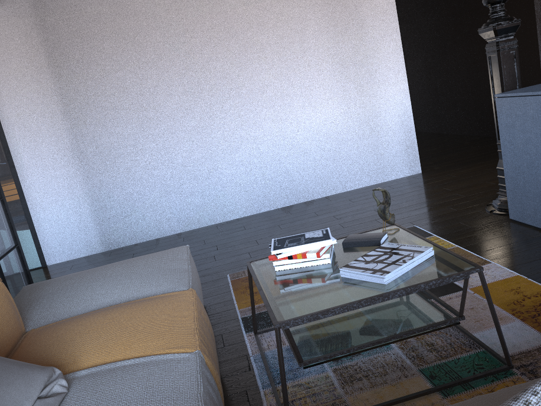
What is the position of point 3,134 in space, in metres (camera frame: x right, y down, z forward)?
(-2.47, -0.63, 4.86)

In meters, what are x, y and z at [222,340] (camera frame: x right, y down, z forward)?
(-0.25, 0.70, 2.64)

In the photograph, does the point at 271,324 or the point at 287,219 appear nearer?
the point at 271,324

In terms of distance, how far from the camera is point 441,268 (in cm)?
189

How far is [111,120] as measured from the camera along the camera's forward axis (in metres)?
4.99

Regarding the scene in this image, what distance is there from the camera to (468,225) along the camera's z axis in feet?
11.8

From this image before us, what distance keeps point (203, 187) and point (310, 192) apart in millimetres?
1095

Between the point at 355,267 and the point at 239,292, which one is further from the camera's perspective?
the point at 239,292

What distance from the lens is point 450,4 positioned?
7062mm

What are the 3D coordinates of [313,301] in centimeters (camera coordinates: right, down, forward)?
(15, 35, 185)

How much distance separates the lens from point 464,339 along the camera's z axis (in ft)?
7.04

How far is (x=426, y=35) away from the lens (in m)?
7.88

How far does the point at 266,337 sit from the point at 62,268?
303 centimetres

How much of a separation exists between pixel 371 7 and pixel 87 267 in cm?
370

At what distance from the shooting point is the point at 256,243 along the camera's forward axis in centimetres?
428

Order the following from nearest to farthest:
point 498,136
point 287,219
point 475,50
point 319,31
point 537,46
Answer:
1. point 498,136
2. point 287,219
3. point 319,31
4. point 537,46
5. point 475,50

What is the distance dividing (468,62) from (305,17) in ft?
9.60

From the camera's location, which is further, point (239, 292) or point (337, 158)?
point (337, 158)

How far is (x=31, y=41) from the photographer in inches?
188

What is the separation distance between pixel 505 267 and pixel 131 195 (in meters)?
3.54

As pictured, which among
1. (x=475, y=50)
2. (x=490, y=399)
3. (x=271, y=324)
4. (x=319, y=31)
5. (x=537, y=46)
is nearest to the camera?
(x=490, y=399)

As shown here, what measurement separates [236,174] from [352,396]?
3.55 meters

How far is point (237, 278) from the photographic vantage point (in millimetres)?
3502
